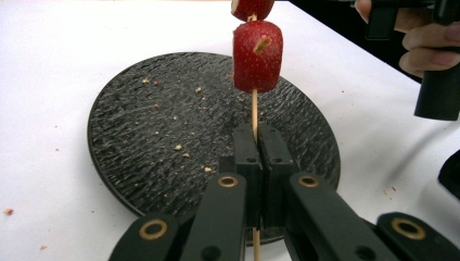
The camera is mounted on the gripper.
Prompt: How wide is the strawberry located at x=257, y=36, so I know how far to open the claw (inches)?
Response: 0.8 inches

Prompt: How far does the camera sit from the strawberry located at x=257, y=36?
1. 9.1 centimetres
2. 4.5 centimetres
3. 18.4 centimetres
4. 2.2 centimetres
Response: 1.

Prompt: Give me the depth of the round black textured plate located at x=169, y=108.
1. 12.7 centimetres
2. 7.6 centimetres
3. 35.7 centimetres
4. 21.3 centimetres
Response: 4.

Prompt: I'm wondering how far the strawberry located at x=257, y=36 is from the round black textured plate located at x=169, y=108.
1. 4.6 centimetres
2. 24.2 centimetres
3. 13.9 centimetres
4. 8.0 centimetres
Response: 3.

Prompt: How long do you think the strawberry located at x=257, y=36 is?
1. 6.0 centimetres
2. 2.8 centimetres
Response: 2.

